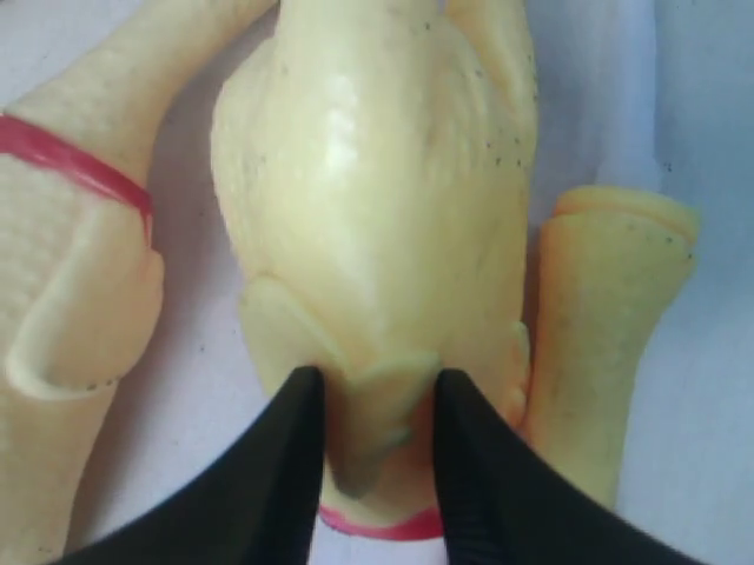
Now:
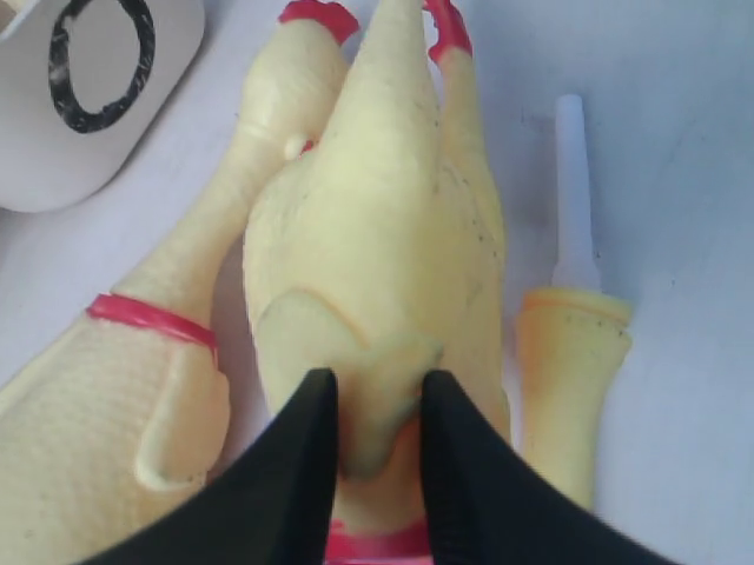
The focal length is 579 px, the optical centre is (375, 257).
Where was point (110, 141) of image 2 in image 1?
out of view
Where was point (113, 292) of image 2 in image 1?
[6, 112]
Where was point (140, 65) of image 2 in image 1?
out of view
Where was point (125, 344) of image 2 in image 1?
[12, 185]
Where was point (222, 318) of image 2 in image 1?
[166, 180]
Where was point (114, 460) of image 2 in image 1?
out of view
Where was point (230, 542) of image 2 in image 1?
on the gripper
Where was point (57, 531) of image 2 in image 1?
out of view
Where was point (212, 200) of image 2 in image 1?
[168, 7]
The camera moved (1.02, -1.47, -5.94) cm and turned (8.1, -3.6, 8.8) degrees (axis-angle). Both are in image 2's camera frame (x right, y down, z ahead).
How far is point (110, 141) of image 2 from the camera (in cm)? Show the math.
Same point in image 1: out of view, so can't triangulate
Depth by eye ≈ 27.4 cm
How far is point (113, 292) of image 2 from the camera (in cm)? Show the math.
Same point in image 1: (6, 112)
Lens distortion: small
With the camera's turn undone = (6, 112) rotated by (-8.1, 3.6, -8.8) degrees = (51, 252)
Disparity in x = 51 − 113 = -62 px
Pixels from centre = 51 − 375 = -324 px
Depth = (focal length × move right − pixels from centre × move ahead) ÷ disparity = (579 × 1.02 − (-324) × (-5.94)) ÷ (-62) = (590.58 − 1924.56) ÷ (-62) = -1333.98 ÷ (-62) = 21.5 cm
